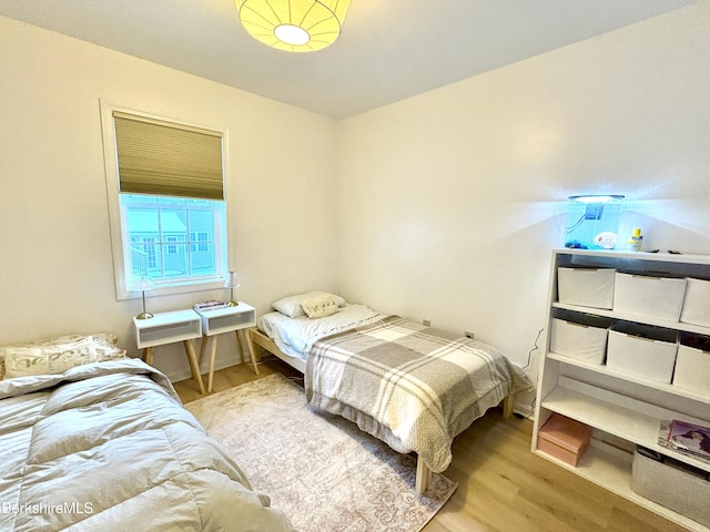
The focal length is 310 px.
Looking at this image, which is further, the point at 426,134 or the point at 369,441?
the point at 426,134

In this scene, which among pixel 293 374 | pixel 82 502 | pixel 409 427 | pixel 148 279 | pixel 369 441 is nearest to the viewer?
pixel 82 502

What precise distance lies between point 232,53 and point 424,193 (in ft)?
6.07

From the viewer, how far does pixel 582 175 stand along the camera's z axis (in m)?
2.02

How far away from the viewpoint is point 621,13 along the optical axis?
1691 millimetres

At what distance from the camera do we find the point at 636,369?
64.9 inches

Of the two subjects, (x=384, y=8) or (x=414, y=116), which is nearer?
(x=384, y=8)

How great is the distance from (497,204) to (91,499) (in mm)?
2677

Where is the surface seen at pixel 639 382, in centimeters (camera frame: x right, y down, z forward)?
(148, 61, 162)

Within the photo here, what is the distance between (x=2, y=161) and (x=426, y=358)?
116 inches

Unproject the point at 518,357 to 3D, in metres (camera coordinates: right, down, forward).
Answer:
(1.24, 0.70, 2.37)

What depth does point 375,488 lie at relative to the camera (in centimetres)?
167

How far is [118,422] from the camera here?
49.8 inches

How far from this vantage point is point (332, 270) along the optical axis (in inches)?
150

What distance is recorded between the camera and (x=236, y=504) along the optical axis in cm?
95

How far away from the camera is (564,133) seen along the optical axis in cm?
207

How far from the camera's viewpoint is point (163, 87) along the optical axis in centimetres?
245

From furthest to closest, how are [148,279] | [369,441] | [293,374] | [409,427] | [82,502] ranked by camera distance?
[293,374] → [148,279] → [369,441] → [409,427] → [82,502]

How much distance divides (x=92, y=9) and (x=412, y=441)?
297cm

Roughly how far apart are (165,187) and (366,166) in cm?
191

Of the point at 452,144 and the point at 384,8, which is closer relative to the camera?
the point at 384,8

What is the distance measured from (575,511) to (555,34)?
8.75 ft

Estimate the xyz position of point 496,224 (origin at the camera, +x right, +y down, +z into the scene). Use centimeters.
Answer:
(111, -33, 244)
